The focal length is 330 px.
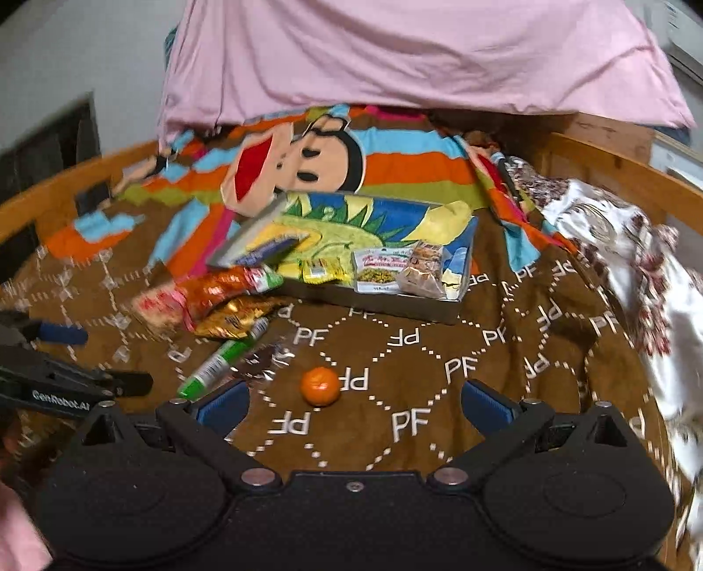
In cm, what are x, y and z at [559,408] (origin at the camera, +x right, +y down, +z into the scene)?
(15.4, 8.0, 20.5)

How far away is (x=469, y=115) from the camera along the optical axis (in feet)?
2.34

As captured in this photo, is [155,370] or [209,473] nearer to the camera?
[209,473]

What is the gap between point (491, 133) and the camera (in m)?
0.76

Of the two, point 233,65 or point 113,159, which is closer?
point 113,159

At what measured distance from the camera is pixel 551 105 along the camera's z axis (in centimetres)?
55.5

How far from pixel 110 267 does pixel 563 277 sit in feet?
1.93

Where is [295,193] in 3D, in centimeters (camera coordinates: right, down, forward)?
(-11.4, -20.9, 59.6)

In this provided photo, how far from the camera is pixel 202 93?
2.477 feet

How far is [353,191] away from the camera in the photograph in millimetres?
616

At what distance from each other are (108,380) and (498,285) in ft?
1.25

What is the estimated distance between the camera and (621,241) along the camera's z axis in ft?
1.16

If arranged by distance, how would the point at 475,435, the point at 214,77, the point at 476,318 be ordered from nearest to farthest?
the point at 475,435 → the point at 476,318 → the point at 214,77

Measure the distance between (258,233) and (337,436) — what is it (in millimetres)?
395

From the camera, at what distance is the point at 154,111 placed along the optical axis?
3.255 feet

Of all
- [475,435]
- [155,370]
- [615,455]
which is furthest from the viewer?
[155,370]

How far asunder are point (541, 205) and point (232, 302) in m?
0.54

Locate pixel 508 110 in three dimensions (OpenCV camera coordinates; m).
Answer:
(0.359, -0.453, 0.615)

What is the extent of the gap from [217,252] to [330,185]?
0.28 meters

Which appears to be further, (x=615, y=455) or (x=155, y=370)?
(x=155, y=370)

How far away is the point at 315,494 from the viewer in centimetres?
5.2

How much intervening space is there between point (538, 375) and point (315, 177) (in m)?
0.55

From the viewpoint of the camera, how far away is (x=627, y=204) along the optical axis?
1.204 ft
